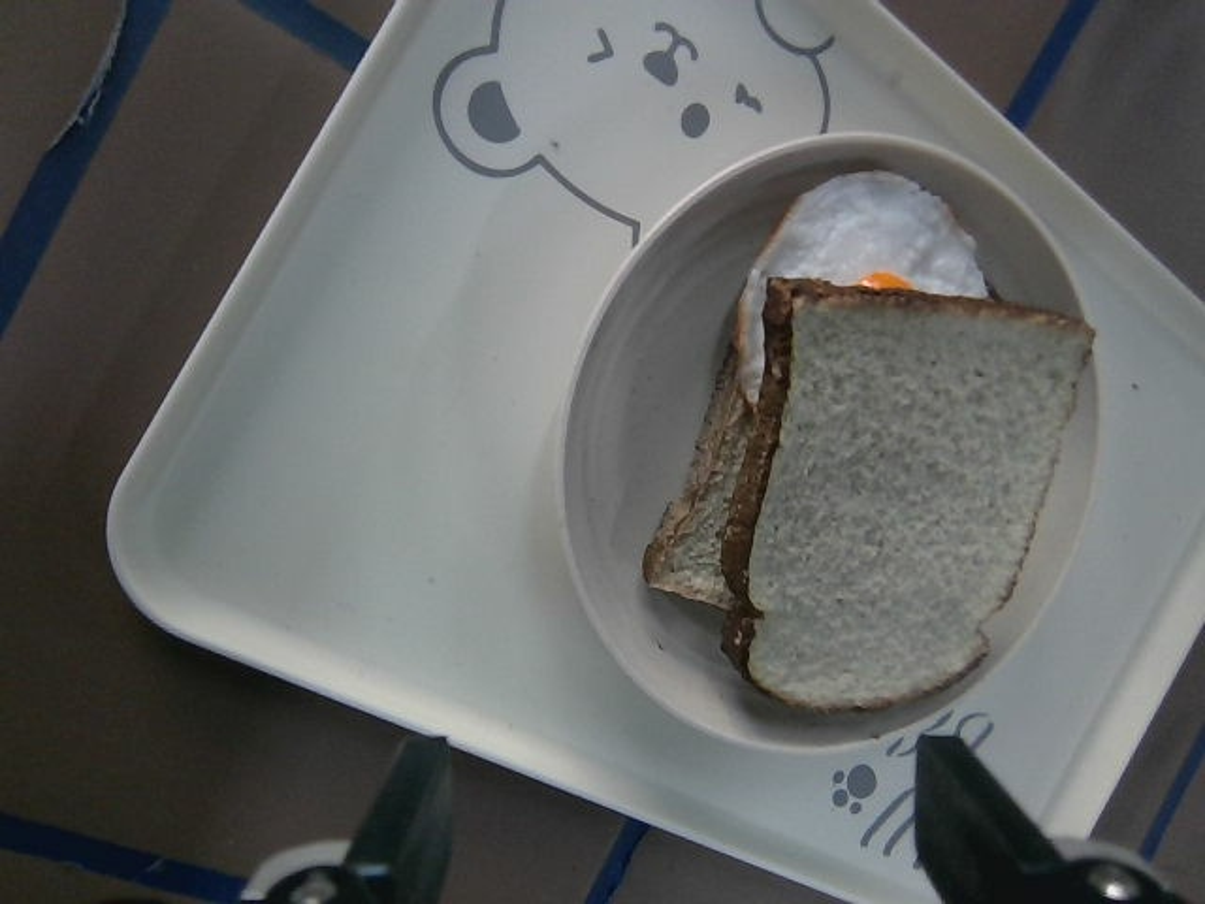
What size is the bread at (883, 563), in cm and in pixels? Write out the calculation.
Actual size ≈ 12.9 cm
Edges: (857, 709), (933, 295)
Size in the image = √((933 - 857)² + (709 - 295)²) = 421 px
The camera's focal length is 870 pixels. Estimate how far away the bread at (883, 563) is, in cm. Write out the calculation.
Depth = focal length · actual size / size in the image = 870 · 12.9 / 421 = 26.7 cm
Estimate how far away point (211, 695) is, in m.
0.265
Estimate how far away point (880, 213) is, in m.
0.255
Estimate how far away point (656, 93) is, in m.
0.271
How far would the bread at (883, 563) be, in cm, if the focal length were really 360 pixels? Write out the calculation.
Depth = focal length · actual size / size in the image = 360 · 12.9 / 421 = 11.0 cm
